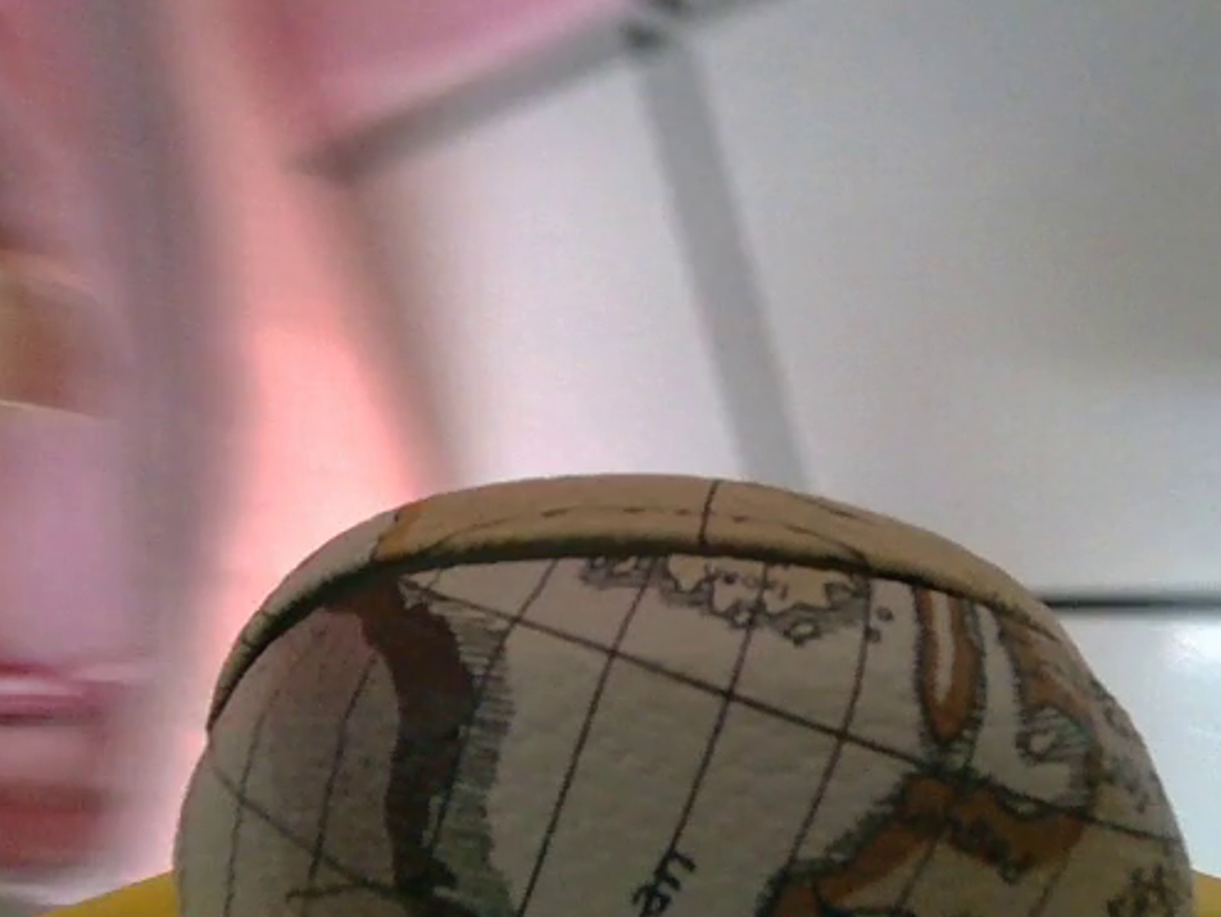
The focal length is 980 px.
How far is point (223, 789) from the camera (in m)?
0.061
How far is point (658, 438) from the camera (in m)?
0.179
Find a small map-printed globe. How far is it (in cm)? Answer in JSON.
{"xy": [685, 784], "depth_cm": 5.4}
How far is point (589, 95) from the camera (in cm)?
15.8
